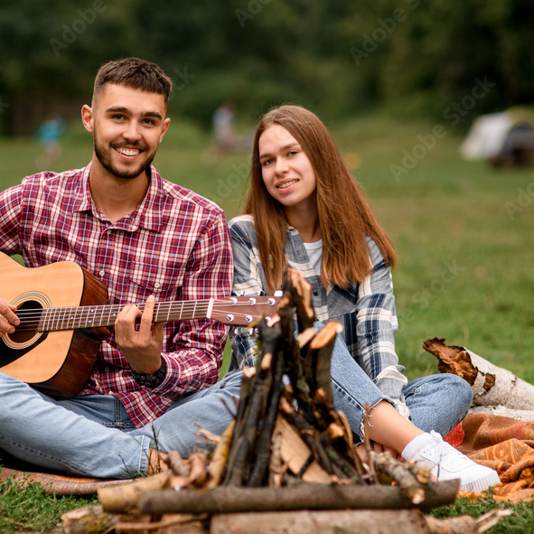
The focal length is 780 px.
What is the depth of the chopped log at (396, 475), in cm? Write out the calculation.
Endpoints: (370, 452), (424, 498)
True size: about 22.5 cm
Size in pixels = sqrt((424 - 370)^2 + (498 - 452)^2) = 71 px
Depth = focal length * true size / size in pixels = 780 * 22.5 / 71 = 247.2 cm
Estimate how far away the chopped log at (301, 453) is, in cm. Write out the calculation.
Endpoints: (278, 418), (327, 484)
True size: about 26.8 cm
Size in pixels = sqrt((327 - 278)^2 + (484 - 418)^2) = 82 px
Depth = focal length * true size / size in pixels = 780 * 26.8 / 82 = 254.9 cm
